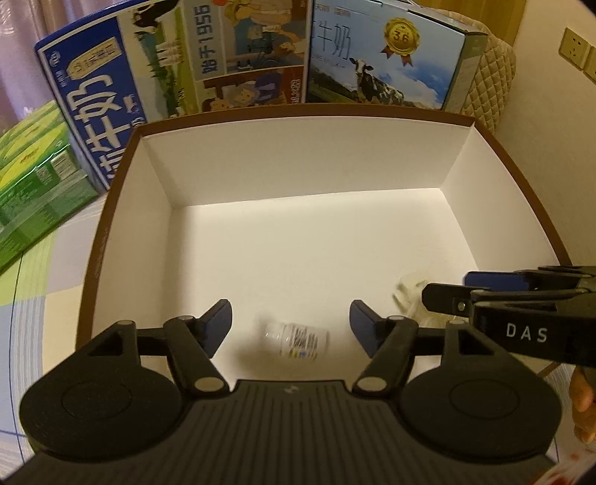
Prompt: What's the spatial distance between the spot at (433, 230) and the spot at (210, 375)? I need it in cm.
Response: 29.6 centimetres.

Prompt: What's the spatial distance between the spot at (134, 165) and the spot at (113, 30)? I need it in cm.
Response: 13.6 centimetres.

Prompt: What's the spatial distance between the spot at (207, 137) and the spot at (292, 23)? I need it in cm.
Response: 14.5 centimetres.

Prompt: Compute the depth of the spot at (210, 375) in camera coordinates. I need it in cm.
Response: 6.4 centimetres.

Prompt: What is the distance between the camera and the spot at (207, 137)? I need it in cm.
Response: 22.5 centimetres.

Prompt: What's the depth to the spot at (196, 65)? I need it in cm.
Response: 22.4 centimetres.

